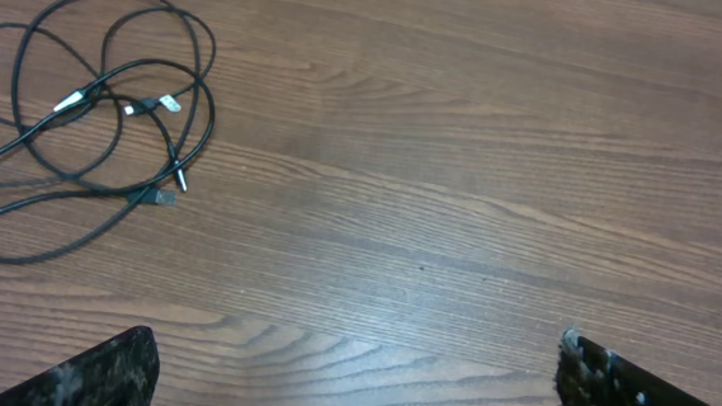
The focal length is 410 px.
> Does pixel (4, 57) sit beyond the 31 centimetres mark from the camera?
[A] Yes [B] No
[A] Yes
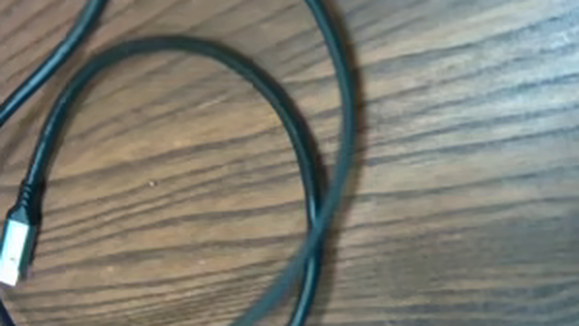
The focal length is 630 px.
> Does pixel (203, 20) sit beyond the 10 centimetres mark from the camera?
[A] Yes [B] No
[A] Yes
